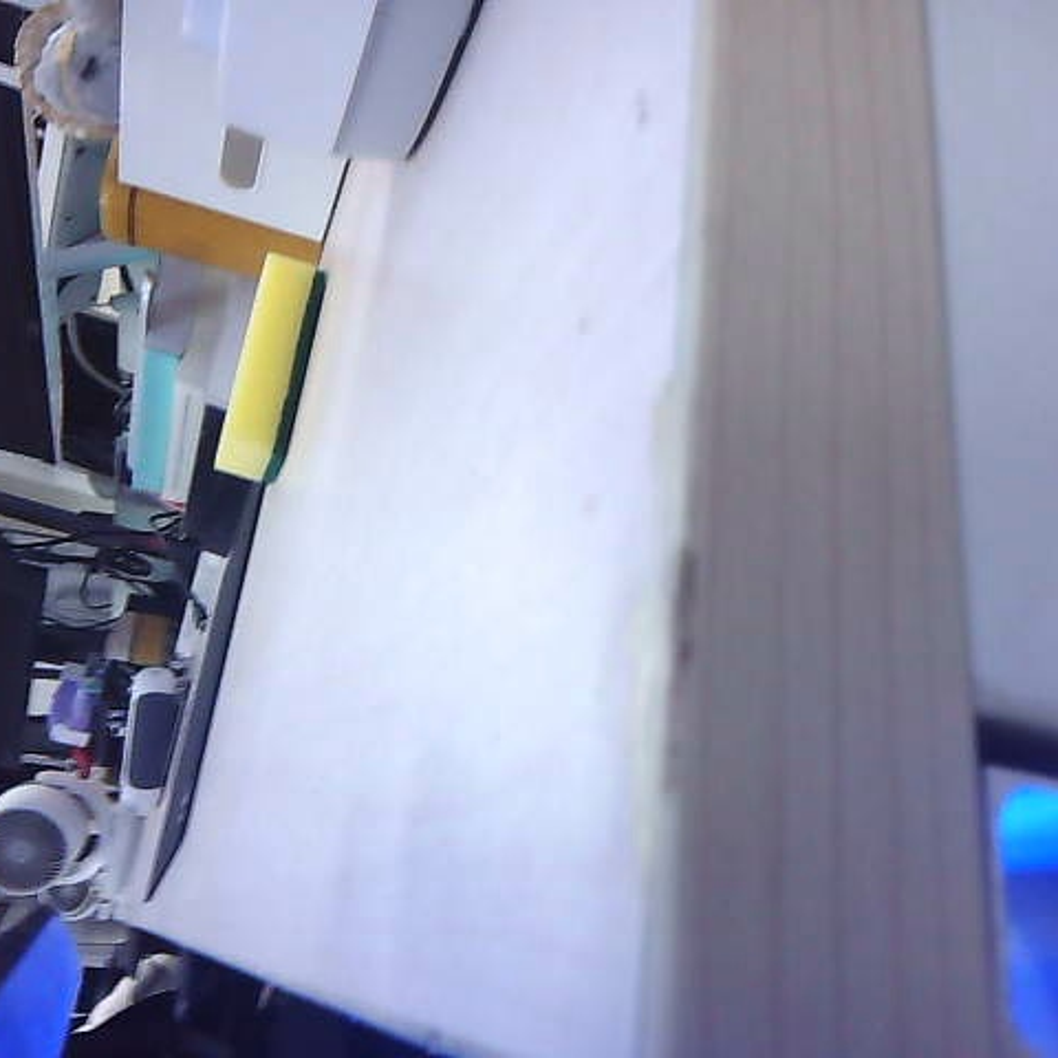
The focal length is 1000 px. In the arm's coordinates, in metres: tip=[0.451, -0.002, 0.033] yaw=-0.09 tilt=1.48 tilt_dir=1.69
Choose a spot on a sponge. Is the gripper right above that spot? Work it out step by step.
Sponge: at (283, 320)
Spot straight below the gripper: (454, 915)
Gap right in the picture ≈ -0.225 m
Gap up in the picture ≈ 0.387 m
Picture right, in the arm's axes = (cos(yaw), sin(yaw)) = (cos(-0.09), sin(-0.09)) = (0.996, -0.090)
Picture up, in the arm's axes = (-sin(yaw), cos(yaw)) = (0.090, 0.996)
Move = gap right * picture right + gap up * picture up = -0.225 * (0.996, -0.090) + 0.387 * (0.090, 0.996) = (-0.189, 0.406) m
Target = tip + move = (0.451, -0.002) + (-0.189, 0.406) = (0.262, 0.404) m
Length of the move = sqrt((-0.189)^2 + 0.406^2) = 0.448 m
Lined up (within 0.02 m)? 0.448 >= 0.02, so no
